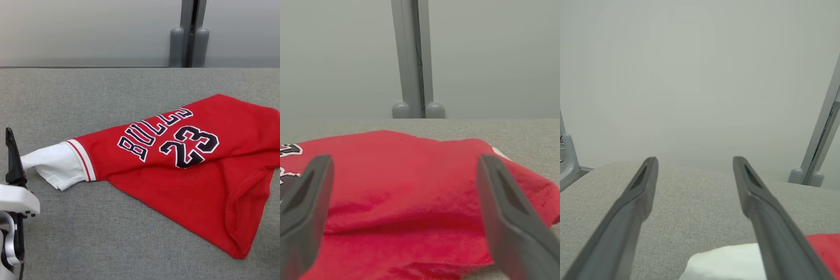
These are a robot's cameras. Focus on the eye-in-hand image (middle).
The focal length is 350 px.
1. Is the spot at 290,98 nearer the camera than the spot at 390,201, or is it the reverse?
The closer one is the spot at 390,201.
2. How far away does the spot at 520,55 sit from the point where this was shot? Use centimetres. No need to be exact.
65cm.
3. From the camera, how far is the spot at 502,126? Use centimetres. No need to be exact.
37cm from the camera.
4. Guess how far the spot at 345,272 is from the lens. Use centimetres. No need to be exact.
I'd say 19cm.
